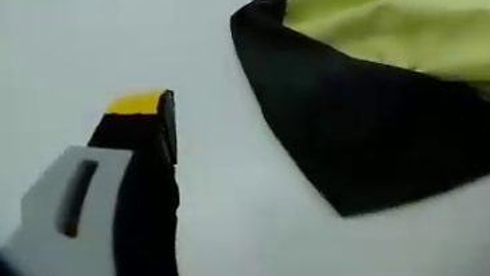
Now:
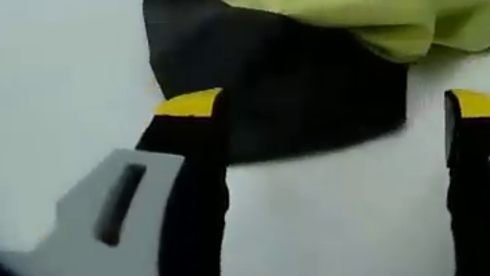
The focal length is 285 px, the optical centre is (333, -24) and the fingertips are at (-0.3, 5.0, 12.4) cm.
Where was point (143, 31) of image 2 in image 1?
[239, 71]
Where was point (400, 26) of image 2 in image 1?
out of view
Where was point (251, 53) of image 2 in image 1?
[375, 107]
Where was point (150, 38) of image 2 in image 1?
[253, 82]
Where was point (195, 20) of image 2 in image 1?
[306, 68]
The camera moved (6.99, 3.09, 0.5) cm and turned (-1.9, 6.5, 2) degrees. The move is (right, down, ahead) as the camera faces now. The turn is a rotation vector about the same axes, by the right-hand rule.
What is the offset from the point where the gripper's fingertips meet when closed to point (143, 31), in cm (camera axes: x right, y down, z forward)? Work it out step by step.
Match in image 1: (239, 71)
Lens distortion: too large to triangulate
Depth by eye: about 21.3 cm
Right of the camera: about -17.2 cm
Down from the camera: about 5.0 cm
From the fingertips = (right, down, depth) - fingertips = (-17.2, 5.0, 21.3) - (-0.3, 5.0, 12.4) = (-16.9, 0.0, 8.9) cm
Between the fingers? no
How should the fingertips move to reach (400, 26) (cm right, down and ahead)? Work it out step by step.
Match in image 1: out of view, so can't triangulate
Depth by eye: about 16.0 cm
Right of the camera: about 3.9 cm
Down from the camera: about 2.9 cm
From the fingertips = (right, down, depth) - fingertips = (3.9, 2.9, 16.0) - (-0.3, 5.0, 12.4) = (4.2, -2.1, 3.6) cm
Between the fingers? no
